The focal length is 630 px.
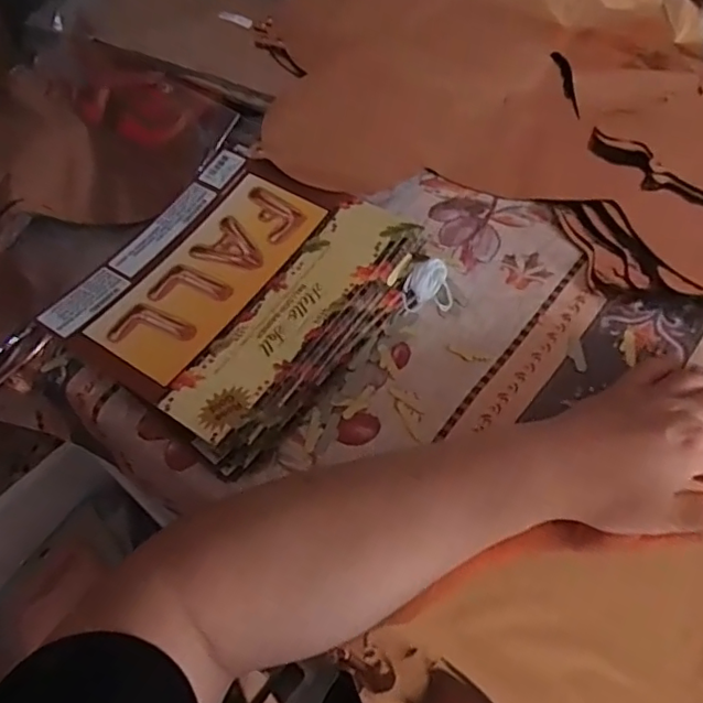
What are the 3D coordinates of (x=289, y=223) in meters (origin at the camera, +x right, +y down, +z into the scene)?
(-0.044, -0.090, 0.443)

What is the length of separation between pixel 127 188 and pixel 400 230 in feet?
0.736

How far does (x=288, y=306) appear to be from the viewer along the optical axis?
0.408m

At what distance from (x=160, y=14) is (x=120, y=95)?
0.122m

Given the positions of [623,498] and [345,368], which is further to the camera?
[345,368]

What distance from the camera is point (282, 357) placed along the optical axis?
38.8 cm

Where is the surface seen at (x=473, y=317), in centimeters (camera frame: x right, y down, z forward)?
(8.3, -2.3, 42.7)

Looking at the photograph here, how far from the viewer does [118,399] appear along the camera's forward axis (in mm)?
399

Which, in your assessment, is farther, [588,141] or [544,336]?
[588,141]

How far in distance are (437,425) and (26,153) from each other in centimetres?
38.6

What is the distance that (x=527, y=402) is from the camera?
39.3cm

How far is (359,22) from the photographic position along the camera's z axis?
0.531 m

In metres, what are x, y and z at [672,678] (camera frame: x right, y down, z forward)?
(0.158, 0.161, 0.311)

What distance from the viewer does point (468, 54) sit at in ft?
1.804

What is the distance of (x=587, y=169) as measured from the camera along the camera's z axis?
19.33 inches

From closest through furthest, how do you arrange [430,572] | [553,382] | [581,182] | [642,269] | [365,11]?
[430,572]
[553,382]
[642,269]
[581,182]
[365,11]

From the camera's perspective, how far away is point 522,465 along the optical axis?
326mm

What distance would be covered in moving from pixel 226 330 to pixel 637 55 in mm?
435

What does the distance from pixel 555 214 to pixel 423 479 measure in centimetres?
25.7

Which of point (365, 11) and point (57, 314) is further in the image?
point (365, 11)

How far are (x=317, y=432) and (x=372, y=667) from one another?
0.133 metres

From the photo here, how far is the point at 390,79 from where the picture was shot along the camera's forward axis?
1.738ft

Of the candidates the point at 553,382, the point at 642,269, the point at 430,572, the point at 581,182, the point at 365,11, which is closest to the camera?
the point at 430,572
